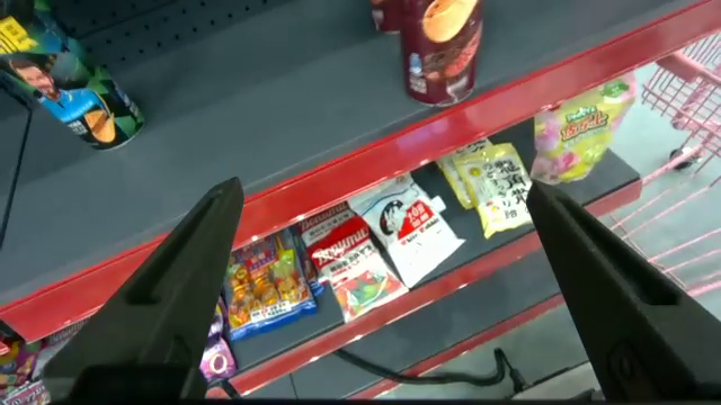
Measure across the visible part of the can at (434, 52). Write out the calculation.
True span ~ 6.2 cm
Edges: (401, 52), (477, 52)
Span in pixels = 477 - 401 = 76 px
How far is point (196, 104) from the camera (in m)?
0.425
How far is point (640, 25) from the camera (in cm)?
35.9
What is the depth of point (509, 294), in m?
1.041
